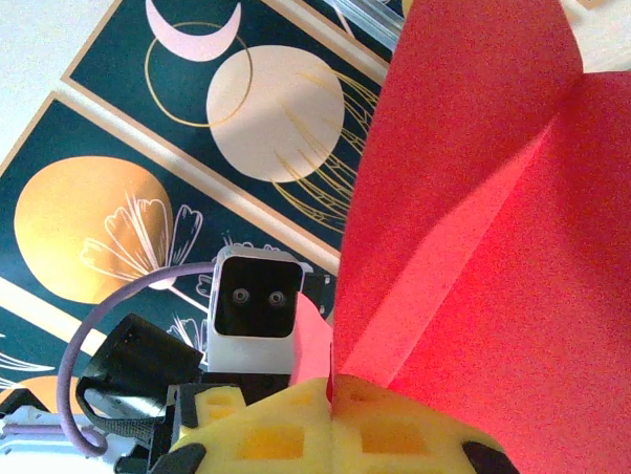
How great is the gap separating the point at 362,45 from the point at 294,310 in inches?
27.51

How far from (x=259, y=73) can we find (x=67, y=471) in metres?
0.66

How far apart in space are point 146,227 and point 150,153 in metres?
0.13

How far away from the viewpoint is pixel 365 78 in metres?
0.79

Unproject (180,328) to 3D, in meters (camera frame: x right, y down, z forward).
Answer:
(-0.236, 0.161, 0.723)

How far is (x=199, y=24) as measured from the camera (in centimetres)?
73.7

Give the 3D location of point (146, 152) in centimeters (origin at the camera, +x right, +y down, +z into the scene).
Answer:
(-29.7, -14.8, 72.9)

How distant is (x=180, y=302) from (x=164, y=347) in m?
0.48

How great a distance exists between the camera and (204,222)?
74.7 cm

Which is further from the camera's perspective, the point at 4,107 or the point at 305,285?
the point at 4,107

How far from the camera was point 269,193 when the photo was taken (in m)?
0.77

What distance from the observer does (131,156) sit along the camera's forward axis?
726mm

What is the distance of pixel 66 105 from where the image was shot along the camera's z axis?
70.6 centimetres

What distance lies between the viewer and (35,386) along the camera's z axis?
0.72 meters

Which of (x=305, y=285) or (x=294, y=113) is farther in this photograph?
(x=294, y=113)

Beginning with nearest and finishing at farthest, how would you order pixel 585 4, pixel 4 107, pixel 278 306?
pixel 278 306 → pixel 585 4 → pixel 4 107

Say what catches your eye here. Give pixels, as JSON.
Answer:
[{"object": "red sheet", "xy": [488, 262]}]

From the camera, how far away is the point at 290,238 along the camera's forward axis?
770 mm
